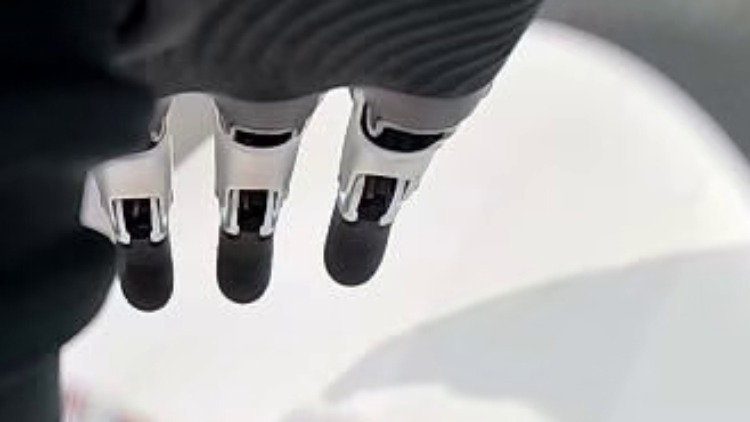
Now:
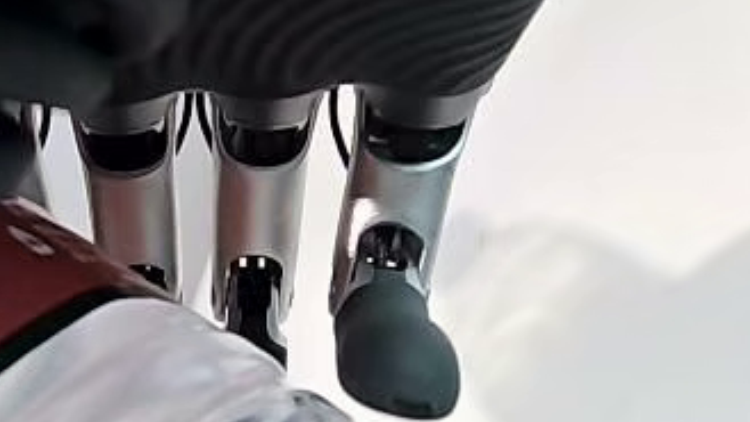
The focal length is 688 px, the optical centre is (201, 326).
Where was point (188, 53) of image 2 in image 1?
on the gripper
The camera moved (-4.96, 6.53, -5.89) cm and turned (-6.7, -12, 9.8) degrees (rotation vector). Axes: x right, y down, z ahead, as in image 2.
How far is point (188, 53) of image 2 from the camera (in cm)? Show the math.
In image 1: it moves with the camera, so can't triangulate
Depth by eye ≈ 7.1 cm
